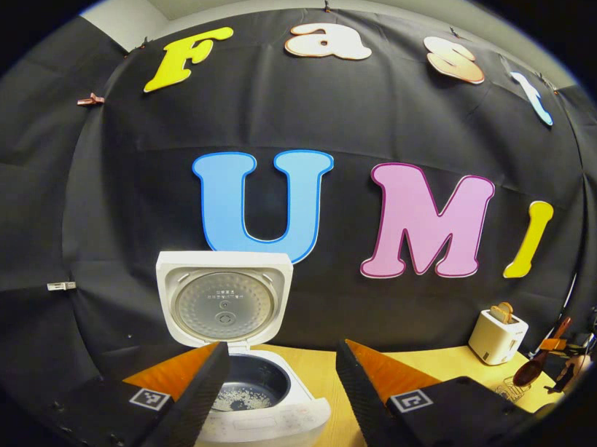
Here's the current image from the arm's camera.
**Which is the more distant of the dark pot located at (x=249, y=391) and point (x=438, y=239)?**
point (x=438, y=239)

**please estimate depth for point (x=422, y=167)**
around 0.479 m

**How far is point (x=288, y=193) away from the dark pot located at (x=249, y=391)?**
around 0.531 m

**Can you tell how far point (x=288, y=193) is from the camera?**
around 0.520 m

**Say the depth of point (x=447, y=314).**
around 0.547 m

